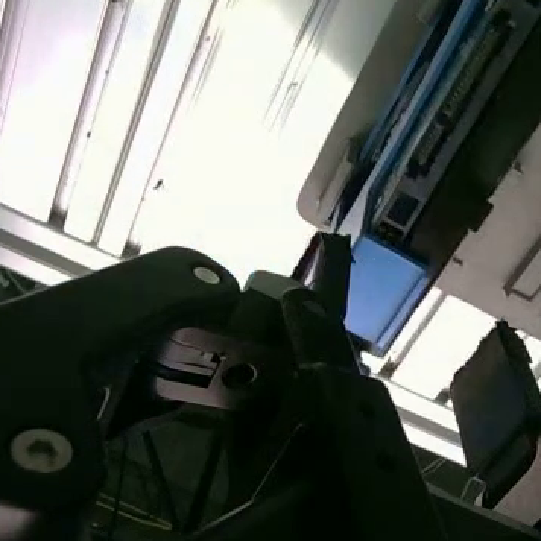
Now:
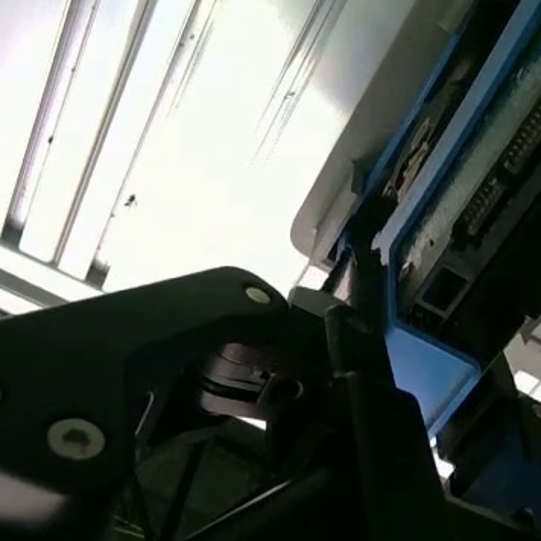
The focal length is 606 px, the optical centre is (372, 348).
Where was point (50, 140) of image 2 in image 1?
[88, 135]
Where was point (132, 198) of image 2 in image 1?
[160, 183]
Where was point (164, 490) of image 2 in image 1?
[188, 479]
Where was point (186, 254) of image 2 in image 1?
[207, 230]
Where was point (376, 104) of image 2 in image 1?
[366, 90]
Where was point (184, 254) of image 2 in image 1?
[206, 230]
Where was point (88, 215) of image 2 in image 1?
[122, 198]
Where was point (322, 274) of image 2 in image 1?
hidden
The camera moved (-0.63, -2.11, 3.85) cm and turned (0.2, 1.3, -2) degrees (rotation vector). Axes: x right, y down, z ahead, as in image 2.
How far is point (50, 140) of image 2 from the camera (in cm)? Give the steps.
In image 1: (88, 135)
Lens distortion: small
Corrected for the turn = (88, 135) rotated by (-0.2, -1.3, 2) degrees = (79, 125)
Parallax in x = 79 - 50 = 29 px
Pixels from centre = 79 - 372 = -293 px
Depth = (focal length * move right - pixels from centre * move ahead) / parallax = (606 * (-0.63) - (-293) * 3.85) / 29 = (-381.78 - (-1128.05)) / 29 = 746.27 / 29 = 25.7 cm
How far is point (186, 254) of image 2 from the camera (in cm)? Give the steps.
In image 1: (207, 230)
Lens distortion: small
Corrected for the turn = (207, 230) rotated by (-0.2, -1.3, 2) degrees = (196, 225)
Parallax in y = 225 - 254 = -29 px
Pixels from centre = 225 - 348 = -123 px
Depth = (focal length * move down - pixels from centre * move ahead) / parallax = (606 * (-2.11) - (-123) * 3.85) / (-29) = (-1278.66 - (-473.55)) / (-29) = -805.11 / (-29) = 27.8 cm
